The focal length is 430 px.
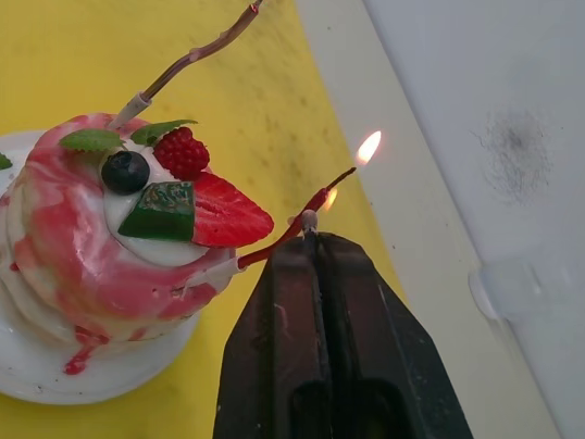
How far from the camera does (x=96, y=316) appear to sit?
13.4 cm

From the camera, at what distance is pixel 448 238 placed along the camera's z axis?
0.562m

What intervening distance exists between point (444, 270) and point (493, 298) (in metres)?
0.095

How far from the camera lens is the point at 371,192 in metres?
0.457

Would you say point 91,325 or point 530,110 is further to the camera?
point 530,110

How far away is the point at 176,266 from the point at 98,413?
0.085 m

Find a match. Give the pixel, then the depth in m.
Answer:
(311,220), 0.122 m

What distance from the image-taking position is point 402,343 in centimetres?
6.6

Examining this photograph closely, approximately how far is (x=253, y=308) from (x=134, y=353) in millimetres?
127

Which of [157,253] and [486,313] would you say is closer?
[157,253]

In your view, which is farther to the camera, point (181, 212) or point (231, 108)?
point (231, 108)

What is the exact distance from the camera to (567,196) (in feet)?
1.823

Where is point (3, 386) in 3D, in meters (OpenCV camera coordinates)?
(-0.102, 0.059, 0.146)

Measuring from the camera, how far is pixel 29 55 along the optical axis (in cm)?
21.6

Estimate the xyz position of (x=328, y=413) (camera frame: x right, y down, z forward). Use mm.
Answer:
(5, 28, 63)

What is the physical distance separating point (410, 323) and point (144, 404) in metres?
0.158

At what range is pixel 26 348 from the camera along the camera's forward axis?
0.147 meters

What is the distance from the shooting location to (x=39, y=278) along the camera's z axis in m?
0.131
